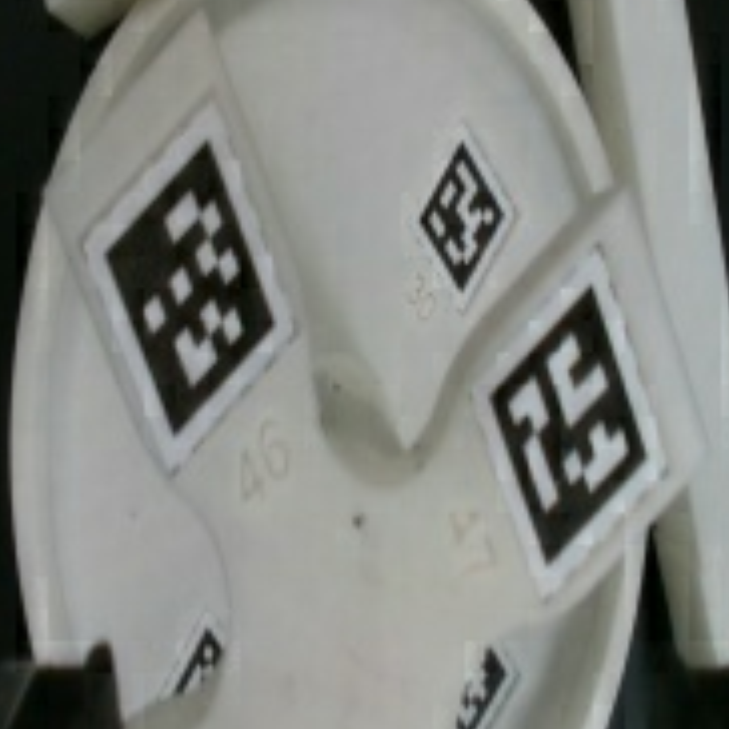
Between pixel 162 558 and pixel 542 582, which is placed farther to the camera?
pixel 162 558

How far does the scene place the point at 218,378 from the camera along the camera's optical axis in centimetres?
10.3

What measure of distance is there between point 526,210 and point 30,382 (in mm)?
159

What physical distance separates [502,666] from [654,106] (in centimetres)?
11.1

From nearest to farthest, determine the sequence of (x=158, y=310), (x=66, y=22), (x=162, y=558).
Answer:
(x=158, y=310) < (x=66, y=22) < (x=162, y=558)

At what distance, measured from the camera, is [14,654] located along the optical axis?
0.213m

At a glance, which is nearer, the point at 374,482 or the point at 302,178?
the point at 374,482

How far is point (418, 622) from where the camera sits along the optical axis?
0.107 meters

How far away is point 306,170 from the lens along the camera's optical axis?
204 millimetres

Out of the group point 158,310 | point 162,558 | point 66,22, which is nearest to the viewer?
point 158,310

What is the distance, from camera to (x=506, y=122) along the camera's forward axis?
20.6 centimetres

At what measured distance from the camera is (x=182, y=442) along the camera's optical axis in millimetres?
103

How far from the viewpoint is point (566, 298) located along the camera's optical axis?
4.15 inches

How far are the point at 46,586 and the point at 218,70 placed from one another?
14.1cm

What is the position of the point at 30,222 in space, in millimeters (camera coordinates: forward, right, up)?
(204, -109, 26)

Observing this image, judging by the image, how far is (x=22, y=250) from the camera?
0.672 ft

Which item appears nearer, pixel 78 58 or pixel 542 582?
pixel 542 582

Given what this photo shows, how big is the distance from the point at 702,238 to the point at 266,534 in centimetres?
14.7

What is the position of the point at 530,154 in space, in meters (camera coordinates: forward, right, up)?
(0.207, 0.054, 0.038)

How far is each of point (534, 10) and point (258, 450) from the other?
0.147 meters

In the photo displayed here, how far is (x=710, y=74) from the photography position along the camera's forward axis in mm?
213

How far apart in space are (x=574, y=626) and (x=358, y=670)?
127 millimetres

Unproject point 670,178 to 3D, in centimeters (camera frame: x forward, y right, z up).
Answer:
(18.7, 8.9, 3.0)
